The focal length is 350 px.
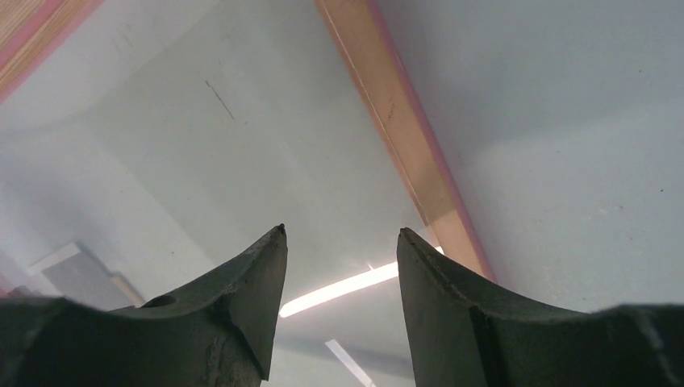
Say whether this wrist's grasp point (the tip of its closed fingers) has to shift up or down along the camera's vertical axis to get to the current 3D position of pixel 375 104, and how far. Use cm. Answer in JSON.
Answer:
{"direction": "up", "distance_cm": 5.5}

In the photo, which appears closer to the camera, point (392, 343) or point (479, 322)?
point (479, 322)

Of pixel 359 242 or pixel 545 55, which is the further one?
pixel 359 242

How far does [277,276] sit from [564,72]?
0.394 feet

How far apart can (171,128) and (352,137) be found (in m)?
0.14

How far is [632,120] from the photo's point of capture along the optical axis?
4.42 inches

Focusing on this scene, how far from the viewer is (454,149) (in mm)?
146

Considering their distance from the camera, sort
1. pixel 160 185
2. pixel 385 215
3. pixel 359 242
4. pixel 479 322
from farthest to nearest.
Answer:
1. pixel 160 185
2. pixel 359 242
3. pixel 385 215
4. pixel 479 322

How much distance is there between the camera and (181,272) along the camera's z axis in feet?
1.17

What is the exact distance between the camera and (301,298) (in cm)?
27.2

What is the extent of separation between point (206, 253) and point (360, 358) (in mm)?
158

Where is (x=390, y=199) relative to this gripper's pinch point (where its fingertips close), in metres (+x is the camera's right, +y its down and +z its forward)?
(0.025, -0.014, 0.027)

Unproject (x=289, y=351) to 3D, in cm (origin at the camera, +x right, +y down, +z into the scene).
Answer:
(-5.4, 15.4, 33.6)

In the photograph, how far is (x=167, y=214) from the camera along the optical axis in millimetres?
298

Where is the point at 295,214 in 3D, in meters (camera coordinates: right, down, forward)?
(-0.031, 0.013, 0.219)

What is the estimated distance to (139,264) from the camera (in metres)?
0.40

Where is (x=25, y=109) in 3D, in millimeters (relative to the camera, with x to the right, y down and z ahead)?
(-292, -77, 314)

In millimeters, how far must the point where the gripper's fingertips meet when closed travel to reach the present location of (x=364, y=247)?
59

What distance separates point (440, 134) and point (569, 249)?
0.242 feet

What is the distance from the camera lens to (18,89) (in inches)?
11.80

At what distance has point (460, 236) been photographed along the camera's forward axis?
162 millimetres

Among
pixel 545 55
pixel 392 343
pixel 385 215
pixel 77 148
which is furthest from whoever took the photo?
pixel 77 148

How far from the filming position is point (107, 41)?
8.32 inches

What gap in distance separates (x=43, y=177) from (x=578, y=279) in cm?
50.8

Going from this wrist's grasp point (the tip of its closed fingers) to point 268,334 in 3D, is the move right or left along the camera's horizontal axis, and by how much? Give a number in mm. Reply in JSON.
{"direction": "left", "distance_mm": 23}

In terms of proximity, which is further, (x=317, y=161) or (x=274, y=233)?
(x=317, y=161)
